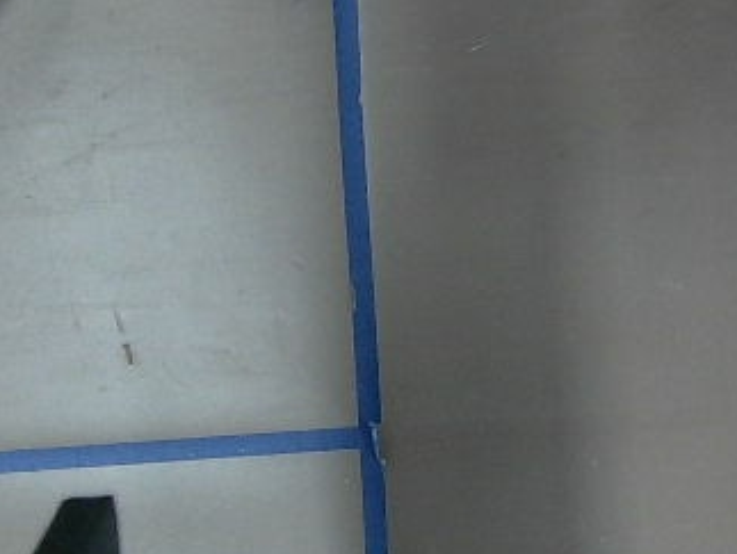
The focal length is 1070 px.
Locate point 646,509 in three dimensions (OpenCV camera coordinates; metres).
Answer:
(0.123, 0.102, 0.487)

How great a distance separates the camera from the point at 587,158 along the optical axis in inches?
17.47

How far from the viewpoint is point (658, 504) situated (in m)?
0.487

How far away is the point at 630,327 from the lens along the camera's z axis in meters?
0.464

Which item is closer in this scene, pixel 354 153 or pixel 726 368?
pixel 354 153

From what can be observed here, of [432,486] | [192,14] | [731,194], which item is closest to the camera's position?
[192,14]

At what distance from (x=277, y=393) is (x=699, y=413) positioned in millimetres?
184

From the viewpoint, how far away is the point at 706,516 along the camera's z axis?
48.9cm

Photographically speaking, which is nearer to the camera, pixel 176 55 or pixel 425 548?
pixel 176 55

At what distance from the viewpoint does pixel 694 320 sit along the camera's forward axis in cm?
46.4

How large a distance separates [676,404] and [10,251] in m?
0.293

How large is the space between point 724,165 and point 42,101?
0.283m

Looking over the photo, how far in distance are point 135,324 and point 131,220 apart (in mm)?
46

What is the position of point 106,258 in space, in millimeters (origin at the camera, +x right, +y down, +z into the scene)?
(-110, -8, 448)

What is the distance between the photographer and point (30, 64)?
1.395 ft

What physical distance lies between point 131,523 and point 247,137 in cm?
18.0

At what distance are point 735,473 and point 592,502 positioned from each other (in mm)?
65

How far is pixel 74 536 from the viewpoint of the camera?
12.8 cm

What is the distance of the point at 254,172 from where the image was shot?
440 millimetres

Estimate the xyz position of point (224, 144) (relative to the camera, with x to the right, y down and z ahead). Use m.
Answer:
(-0.059, -0.055, 0.437)

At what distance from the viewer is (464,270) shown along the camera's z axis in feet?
1.492

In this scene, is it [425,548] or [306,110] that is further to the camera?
[425,548]

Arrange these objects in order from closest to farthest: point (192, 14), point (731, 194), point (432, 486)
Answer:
point (192, 14) < point (731, 194) < point (432, 486)
